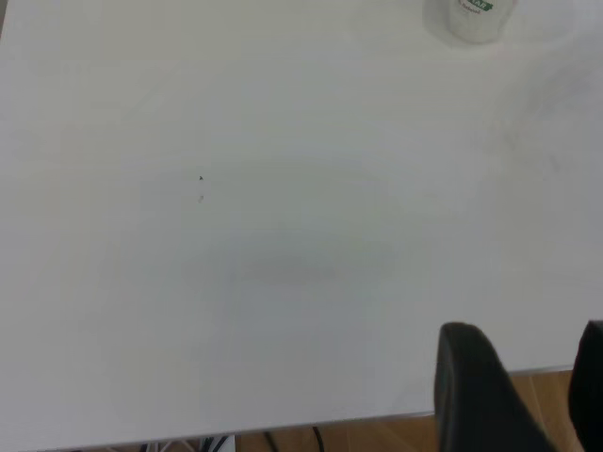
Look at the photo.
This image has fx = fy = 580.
[request] distance from the spot at pixel (x=515, y=61) to the spot at pixel (x=23, y=348), in inches? Answer in a sentence.
[reply] The distance separating the spot at pixel (x=515, y=61) and the spot at pixel (x=23, y=348) is roughly 21.5 in.
[request] Distance of the spot at pixel (x=143, y=304) from the lens, in inches? Answer in a sentence.
[reply] The camera sees the spot at pixel (x=143, y=304) at a depth of 19.8 in.
[request] Tell me how far into the scene the spot at pixel (x=23, y=348) sits, measured from the camera. Measure in inches. Answer in a sentence.
[reply] The camera is separated from the spot at pixel (x=23, y=348) by 19.2 in.
